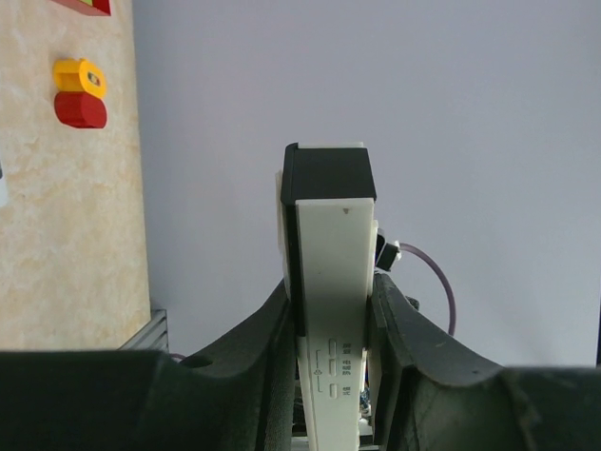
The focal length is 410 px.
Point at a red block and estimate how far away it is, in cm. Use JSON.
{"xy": [81, 111], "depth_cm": 49.4}
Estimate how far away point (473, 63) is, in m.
0.809
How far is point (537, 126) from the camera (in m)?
0.828
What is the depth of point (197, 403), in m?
0.031
